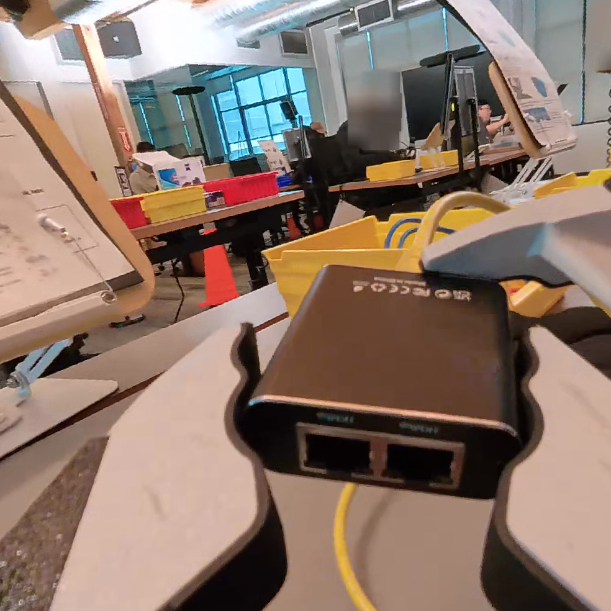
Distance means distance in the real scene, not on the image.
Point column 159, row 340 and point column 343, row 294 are 61.6 centimetres apart.
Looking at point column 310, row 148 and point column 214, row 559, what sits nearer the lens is point column 214, row 559.
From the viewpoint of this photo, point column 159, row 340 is 70.6 centimetres away.
